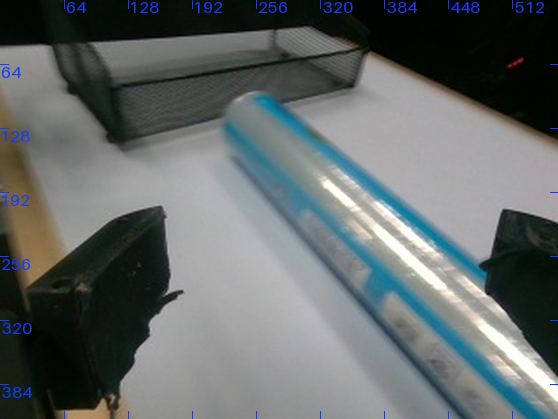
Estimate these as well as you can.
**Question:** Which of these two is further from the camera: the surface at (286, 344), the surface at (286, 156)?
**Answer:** the surface at (286, 156)

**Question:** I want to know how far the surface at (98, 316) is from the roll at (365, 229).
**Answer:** around 6.6in

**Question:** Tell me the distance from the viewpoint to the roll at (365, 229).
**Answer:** around 8.4in

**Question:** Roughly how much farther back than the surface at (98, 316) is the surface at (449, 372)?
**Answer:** around 4.3in

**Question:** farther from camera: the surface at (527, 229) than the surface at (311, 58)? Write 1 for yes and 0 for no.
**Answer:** 0

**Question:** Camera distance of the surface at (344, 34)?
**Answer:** around 18.3in

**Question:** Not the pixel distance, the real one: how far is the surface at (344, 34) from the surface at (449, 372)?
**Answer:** around 16.2in

